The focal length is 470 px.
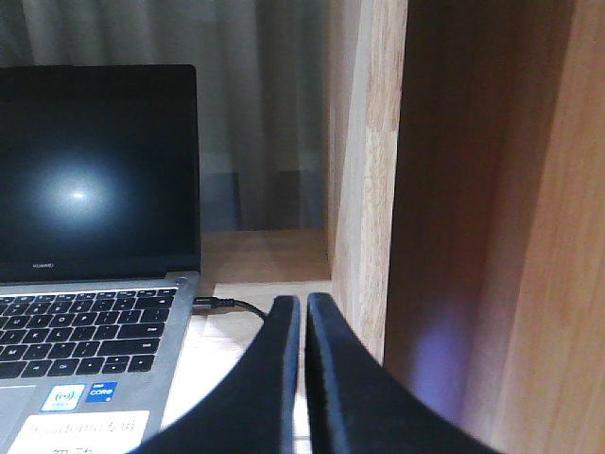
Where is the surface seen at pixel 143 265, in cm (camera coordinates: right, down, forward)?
(-15.9, 5.4, 47.3)

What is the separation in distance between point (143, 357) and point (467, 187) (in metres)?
0.302

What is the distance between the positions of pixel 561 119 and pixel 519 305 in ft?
0.428

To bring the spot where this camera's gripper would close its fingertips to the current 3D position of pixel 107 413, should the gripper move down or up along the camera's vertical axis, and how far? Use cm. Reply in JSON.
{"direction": "down", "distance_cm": 10.5}

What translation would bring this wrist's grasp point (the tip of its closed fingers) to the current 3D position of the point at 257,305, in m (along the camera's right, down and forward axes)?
(-0.040, 0.056, 0.307)

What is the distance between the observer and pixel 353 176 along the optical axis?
0.325m

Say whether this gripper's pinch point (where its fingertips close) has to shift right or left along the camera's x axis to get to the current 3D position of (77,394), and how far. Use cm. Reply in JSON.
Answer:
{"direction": "left", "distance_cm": 15.7}

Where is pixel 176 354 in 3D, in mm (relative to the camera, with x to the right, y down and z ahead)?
(-96, 110, 362)

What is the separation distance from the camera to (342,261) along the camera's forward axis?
1.231 ft

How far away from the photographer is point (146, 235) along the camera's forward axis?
0.479 meters

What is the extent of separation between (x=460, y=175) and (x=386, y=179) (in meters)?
0.180

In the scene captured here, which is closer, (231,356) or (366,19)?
(366,19)

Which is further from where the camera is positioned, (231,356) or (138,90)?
(138,90)

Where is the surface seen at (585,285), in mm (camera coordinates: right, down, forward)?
(155, 40, 258)

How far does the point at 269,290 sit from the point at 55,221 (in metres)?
0.227

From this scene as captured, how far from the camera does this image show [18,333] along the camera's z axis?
1.273 ft

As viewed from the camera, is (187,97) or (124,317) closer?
(124,317)

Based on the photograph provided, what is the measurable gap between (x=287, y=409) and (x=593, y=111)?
242mm

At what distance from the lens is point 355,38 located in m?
0.295

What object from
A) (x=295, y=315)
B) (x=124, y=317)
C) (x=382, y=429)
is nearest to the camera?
(x=382, y=429)

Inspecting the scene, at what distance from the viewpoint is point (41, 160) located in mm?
475

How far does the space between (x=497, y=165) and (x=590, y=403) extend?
0.540 ft

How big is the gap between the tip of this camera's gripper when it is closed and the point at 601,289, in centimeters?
20.1

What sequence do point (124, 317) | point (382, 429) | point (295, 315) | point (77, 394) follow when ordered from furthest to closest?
1. point (124, 317)
2. point (77, 394)
3. point (295, 315)
4. point (382, 429)

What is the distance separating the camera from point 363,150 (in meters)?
0.274

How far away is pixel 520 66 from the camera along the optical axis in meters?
0.293

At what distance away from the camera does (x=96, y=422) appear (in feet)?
1.020
